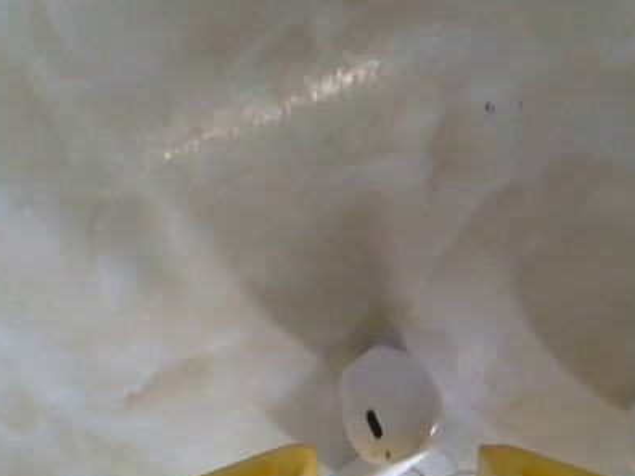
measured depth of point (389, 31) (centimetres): 8
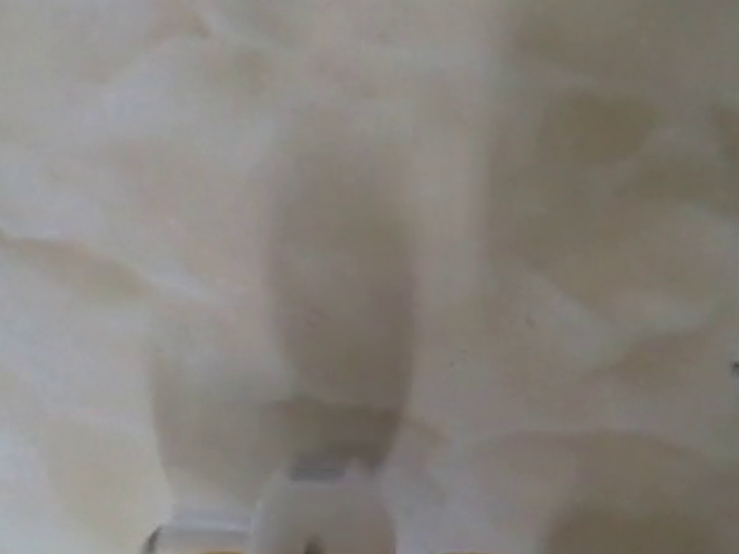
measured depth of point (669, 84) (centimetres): 8
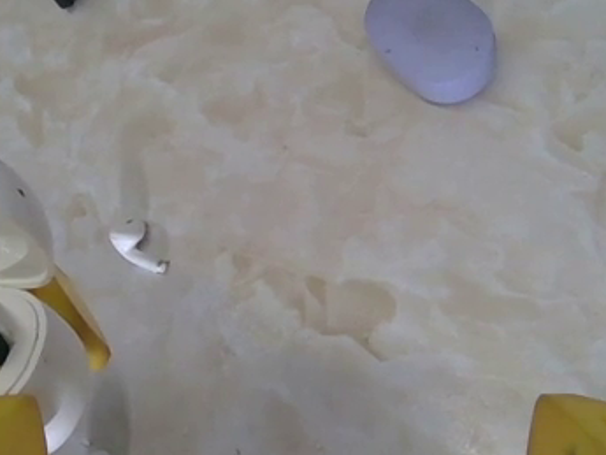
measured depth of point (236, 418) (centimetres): 28
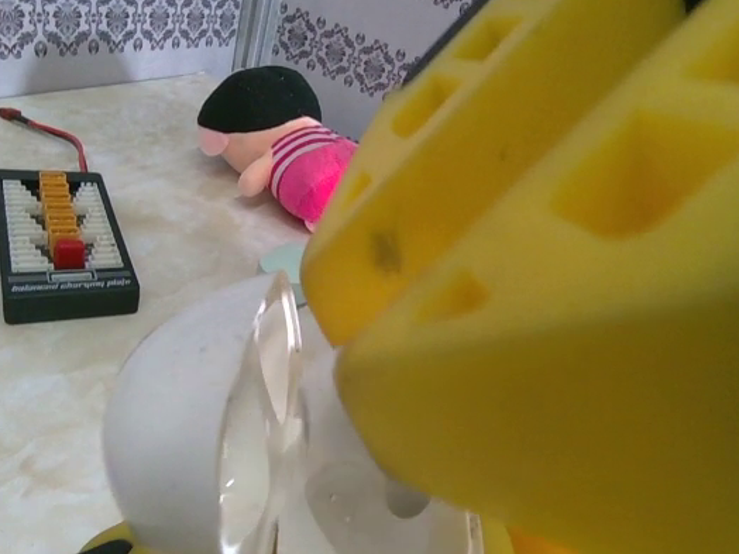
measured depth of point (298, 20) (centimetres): 75
